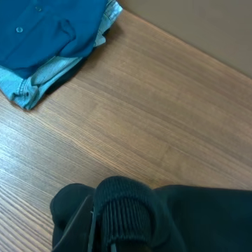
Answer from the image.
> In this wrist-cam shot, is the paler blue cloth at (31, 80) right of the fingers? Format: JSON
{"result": false}
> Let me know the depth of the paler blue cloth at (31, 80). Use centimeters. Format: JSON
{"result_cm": 40.9}
